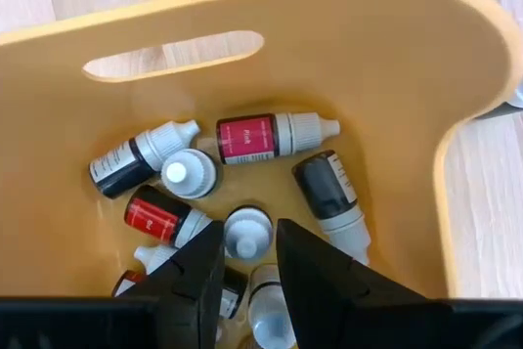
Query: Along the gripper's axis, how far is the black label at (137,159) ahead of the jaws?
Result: approximately 0.027 m
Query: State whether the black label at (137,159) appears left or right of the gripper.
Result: left
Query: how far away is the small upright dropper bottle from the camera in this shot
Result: approximately 0.109 m
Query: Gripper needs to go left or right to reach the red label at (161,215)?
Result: left
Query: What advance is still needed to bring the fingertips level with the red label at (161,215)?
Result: approximately 0.019 m
